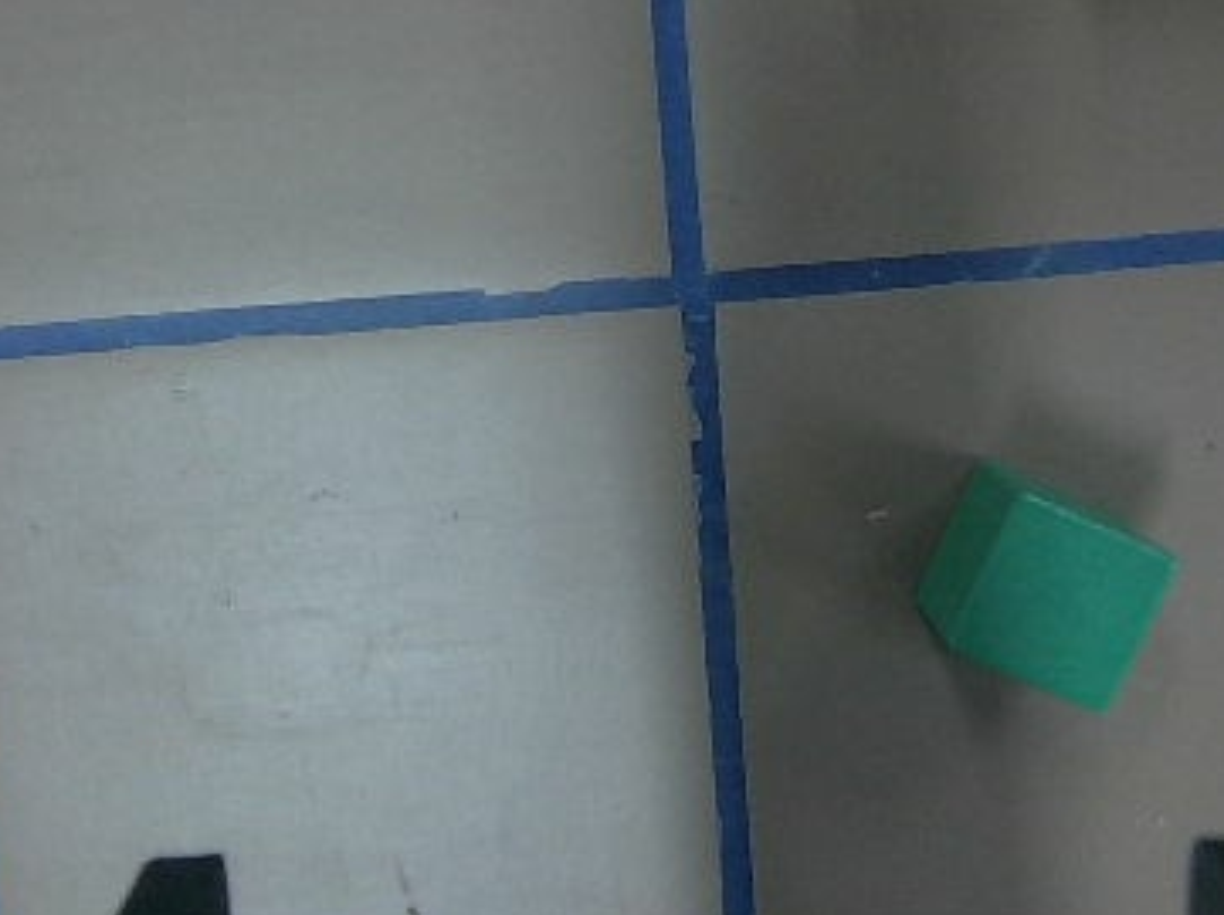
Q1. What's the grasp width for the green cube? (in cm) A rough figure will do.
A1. 6

